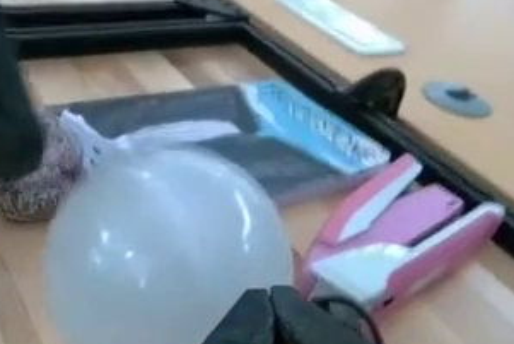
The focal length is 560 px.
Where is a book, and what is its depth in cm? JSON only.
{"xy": [301, 149], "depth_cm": 40.3}
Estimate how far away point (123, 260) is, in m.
0.12
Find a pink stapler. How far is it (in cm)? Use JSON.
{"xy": [397, 237], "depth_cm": 31.3}
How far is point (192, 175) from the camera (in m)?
0.13
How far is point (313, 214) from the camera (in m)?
0.36
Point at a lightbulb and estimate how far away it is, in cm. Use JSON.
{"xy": [169, 240], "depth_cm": 12.0}
